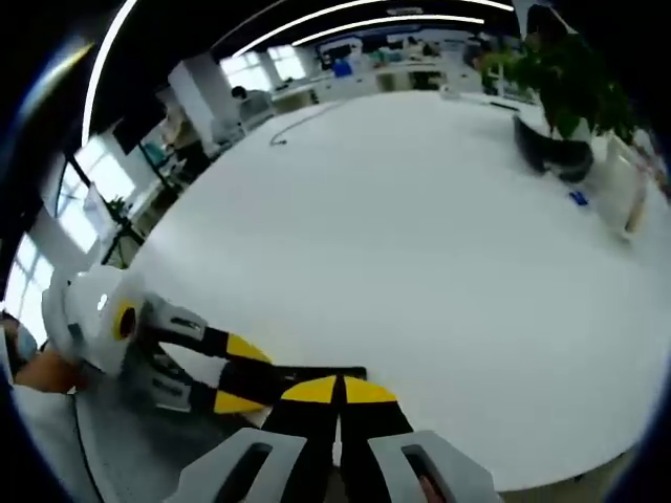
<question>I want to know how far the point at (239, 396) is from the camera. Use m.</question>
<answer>I'd estimate 0.160 meters.</answer>
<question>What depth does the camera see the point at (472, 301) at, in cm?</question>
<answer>I'd estimate 18.0 centimeters.</answer>
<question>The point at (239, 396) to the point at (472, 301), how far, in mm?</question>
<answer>Straight line: 229 millimeters.</answer>
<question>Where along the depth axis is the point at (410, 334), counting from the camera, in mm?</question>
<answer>Looks like 182 millimeters.</answer>
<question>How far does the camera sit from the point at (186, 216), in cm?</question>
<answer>That's 52.7 centimeters.</answer>
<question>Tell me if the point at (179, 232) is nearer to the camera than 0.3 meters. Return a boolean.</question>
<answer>false</answer>
